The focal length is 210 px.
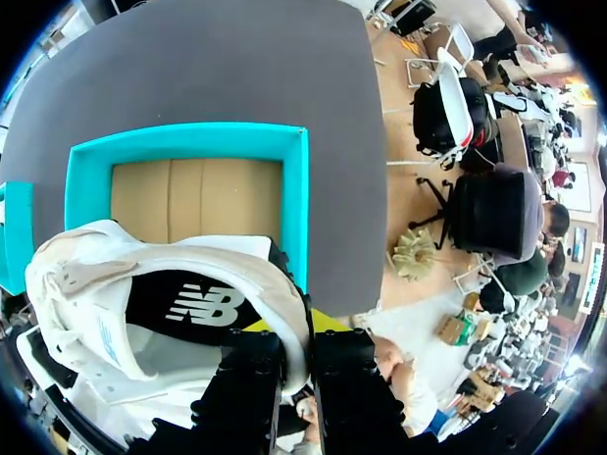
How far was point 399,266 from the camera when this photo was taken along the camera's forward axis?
4.097 ft

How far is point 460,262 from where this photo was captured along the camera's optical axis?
163.8 cm

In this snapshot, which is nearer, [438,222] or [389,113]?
[389,113]

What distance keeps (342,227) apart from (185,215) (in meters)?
0.30

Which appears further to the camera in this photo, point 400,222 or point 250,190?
point 400,222

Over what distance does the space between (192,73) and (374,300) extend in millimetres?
666

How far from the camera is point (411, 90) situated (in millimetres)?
1374

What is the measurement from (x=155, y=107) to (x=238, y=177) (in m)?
0.25

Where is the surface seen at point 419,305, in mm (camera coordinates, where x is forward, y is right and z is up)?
(1491, 996, -663)

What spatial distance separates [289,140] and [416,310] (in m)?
1.77

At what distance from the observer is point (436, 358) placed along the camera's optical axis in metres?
1.70

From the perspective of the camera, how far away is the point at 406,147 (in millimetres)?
1345

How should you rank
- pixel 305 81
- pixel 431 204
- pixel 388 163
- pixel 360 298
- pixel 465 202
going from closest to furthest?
pixel 305 81 < pixel 360 298 < pixel 465 202 < pixel 388 163 < pixel 431 204

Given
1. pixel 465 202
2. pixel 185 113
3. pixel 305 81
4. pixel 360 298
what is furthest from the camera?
pixel 465 202

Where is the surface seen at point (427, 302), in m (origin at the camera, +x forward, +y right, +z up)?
(1.521, 1.102, -0.660)

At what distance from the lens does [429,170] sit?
4.705ft

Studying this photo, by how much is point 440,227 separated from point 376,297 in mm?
1414

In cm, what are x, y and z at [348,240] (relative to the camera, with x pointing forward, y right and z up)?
(42.4, 9.4, -2.7)

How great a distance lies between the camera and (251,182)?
0.36m

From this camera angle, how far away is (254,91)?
1.135 ft

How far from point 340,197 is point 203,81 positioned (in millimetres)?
383

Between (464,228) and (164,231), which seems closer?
(164,231)

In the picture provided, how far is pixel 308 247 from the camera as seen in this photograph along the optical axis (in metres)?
0.40
